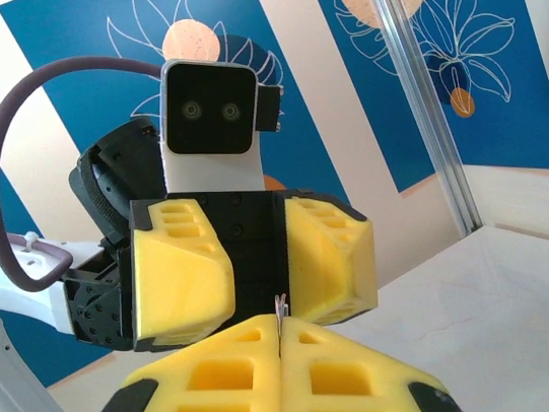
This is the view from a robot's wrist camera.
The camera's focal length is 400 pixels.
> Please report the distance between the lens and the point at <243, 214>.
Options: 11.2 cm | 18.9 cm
18.9 cm
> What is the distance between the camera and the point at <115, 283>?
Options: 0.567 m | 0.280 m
0.280 m
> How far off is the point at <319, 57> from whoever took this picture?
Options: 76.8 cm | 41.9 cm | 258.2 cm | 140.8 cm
76.8 cm
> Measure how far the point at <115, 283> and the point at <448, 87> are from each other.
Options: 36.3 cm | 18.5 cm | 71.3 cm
71.3 cm
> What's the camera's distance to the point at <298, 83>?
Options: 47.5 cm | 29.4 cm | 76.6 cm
76.6 cm
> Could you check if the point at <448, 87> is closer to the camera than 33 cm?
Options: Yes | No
No
